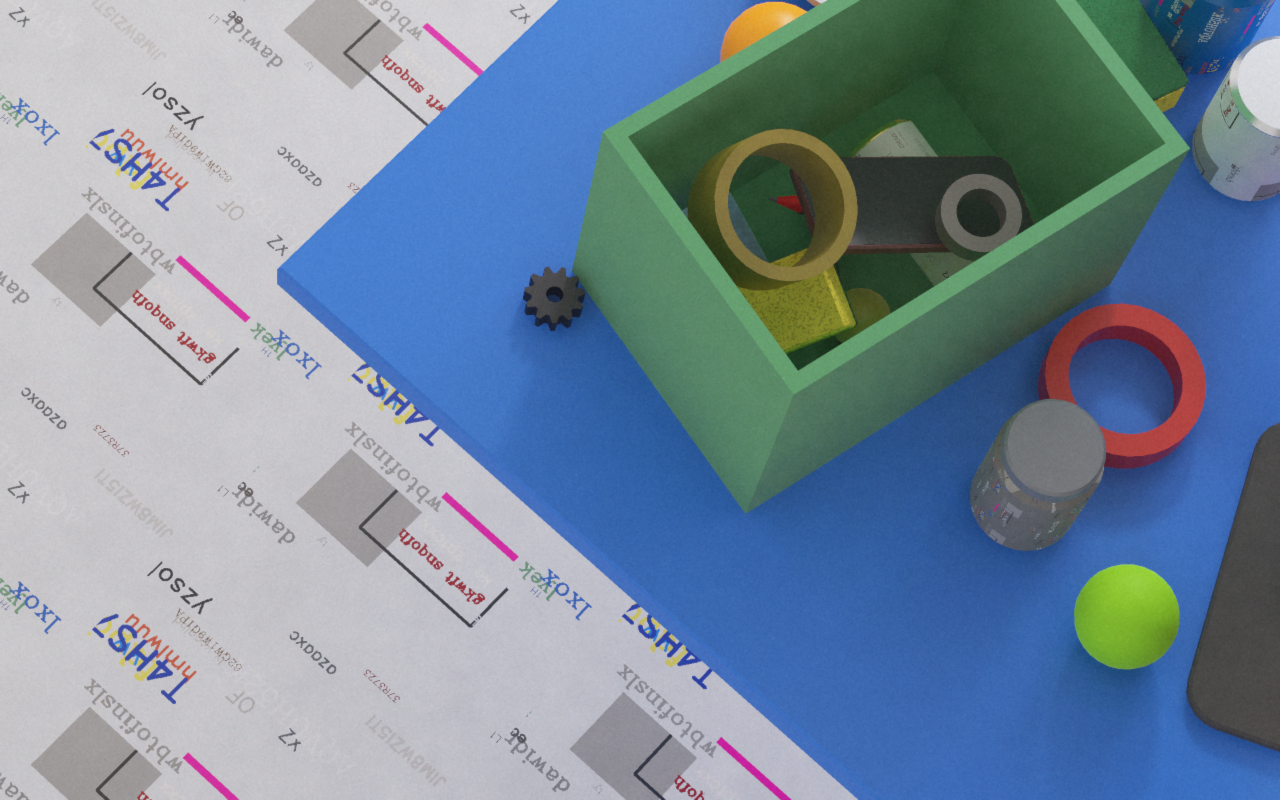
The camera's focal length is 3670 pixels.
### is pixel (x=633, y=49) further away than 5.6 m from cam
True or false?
false

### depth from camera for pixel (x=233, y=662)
2.95 m

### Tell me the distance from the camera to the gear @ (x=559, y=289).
2.39 m

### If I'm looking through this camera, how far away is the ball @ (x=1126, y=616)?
2.30 m

